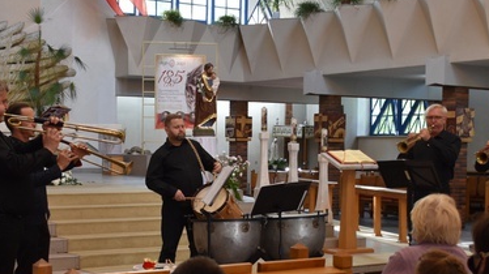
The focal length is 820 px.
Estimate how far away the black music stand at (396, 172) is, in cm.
687.9
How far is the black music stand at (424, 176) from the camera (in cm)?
653.9
